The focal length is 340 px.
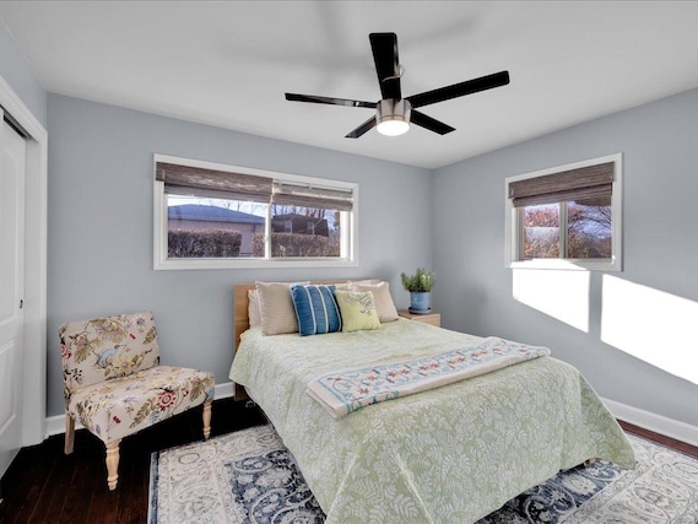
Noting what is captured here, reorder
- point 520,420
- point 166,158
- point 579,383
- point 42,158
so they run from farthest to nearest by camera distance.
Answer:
point 166,158
point 42,158
point 579,383
point 520,420

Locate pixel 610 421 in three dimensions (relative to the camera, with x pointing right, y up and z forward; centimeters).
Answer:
(154, -94, 197)

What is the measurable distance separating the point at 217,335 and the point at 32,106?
212cm

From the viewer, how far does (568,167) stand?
3.15 m

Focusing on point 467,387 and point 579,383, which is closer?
point 467,387

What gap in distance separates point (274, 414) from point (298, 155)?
2.59 meters

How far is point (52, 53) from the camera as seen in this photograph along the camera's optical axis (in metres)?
2.13

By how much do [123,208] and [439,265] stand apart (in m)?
3.55

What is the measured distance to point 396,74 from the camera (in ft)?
5.90

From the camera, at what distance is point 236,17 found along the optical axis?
5.88 ft

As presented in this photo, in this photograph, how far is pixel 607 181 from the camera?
9.38 ft

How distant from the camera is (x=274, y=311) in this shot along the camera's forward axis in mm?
2845

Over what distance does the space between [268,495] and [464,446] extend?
3.75 feet

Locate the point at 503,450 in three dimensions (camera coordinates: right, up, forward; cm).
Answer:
(72, -88, 158)

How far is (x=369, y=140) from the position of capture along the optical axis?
3.57 meters

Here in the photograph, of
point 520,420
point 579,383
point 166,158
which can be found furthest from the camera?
point 166,158

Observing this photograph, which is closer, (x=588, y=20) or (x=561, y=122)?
(x=588, y=20)

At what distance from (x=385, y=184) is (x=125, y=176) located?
2.71 metres

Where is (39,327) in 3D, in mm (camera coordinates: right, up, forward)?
(-2125, -447, 2421)

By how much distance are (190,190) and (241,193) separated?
44cm

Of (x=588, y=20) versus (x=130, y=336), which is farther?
(x=130, y=336)

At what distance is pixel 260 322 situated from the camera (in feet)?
9.75

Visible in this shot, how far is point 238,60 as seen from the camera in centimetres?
216
